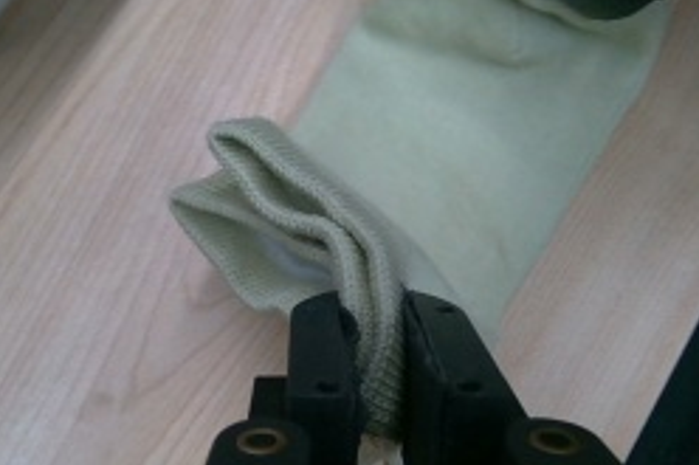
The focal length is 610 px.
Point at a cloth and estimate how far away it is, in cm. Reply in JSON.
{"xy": [412, 190], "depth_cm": 17.3}
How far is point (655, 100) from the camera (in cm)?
18.6
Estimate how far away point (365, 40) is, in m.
0.176
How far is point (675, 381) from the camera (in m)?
0.231
